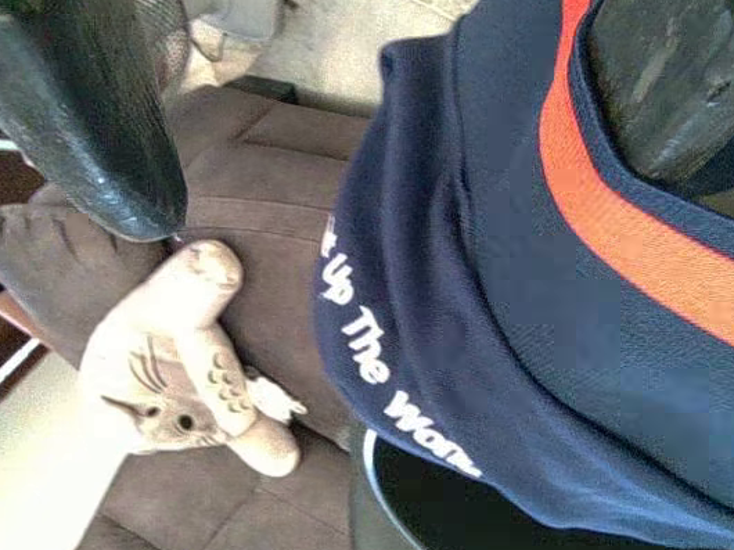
The z-distance from the camera to point (65, 319) is 75.4 cm.
The range from the camera to the garment at (533, 340) is 11.7 cm.
As far as I can tell, point (245, 531) is 93.0 cm from the camera.
Taking point (504, 327) as the reference, point (205, 175) is farther away by 62.6 cm.
Between point (687, 236) and point (193, 355), the one closer to the camera is point (687, 236).
The camera depth at point (162, 277) is 69.9 cm.
